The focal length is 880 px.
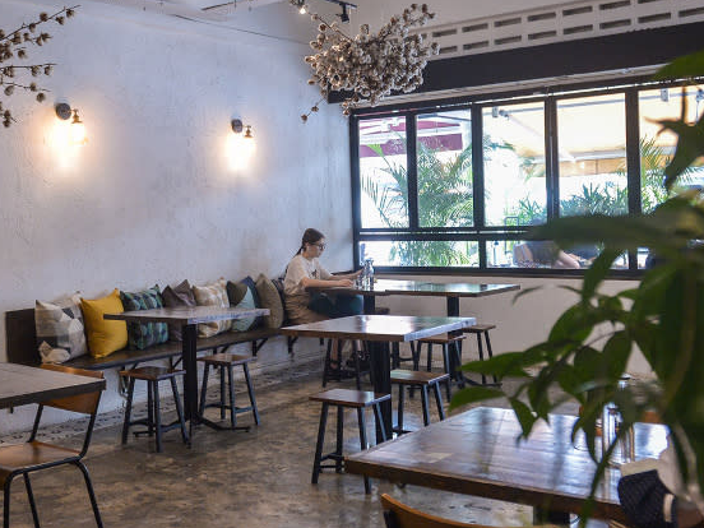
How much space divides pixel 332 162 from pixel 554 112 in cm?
245

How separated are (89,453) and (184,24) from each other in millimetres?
4035

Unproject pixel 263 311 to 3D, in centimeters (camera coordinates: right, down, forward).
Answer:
(-65, 35, 638)

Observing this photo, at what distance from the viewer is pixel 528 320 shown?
894 centimetres

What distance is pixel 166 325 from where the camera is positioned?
7355 millimetres

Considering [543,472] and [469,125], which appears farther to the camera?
[469,125]

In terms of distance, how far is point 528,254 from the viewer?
9138 millimetres

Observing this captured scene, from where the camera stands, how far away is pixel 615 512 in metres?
2.46

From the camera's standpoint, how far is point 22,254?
21.4ft

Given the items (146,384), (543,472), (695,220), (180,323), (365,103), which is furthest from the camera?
(365,103)

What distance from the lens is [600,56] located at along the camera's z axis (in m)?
8.36

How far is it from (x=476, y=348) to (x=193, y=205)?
10.8 ft

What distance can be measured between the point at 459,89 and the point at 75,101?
4129 millimetres

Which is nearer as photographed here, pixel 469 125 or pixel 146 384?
pixel 146 384

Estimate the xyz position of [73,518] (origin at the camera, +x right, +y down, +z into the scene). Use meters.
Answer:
(-1.49, 1.36, 4.59)

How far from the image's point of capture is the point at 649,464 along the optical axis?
2.45m

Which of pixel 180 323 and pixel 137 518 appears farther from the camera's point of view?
pixel 180 323

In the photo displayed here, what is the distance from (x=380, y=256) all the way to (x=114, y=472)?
5.16 metres

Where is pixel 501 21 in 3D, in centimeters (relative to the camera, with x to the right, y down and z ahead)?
(147, -242, 882)

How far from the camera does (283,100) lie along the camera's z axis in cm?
916

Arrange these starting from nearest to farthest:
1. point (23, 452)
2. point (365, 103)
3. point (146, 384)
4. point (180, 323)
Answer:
point (23, 452)
point (180, 323)
point (146, 384)
point (365, 103)

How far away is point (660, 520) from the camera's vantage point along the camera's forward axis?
2.40 metres

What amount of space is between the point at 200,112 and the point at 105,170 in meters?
1.29
